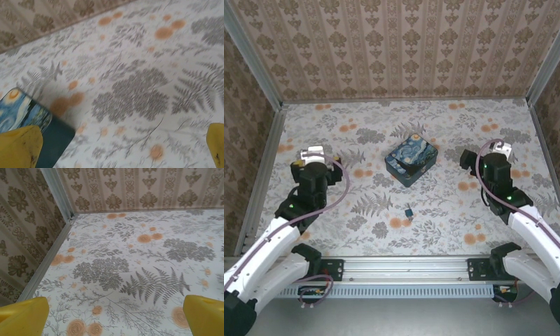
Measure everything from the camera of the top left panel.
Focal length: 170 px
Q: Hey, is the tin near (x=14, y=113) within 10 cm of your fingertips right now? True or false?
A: False.
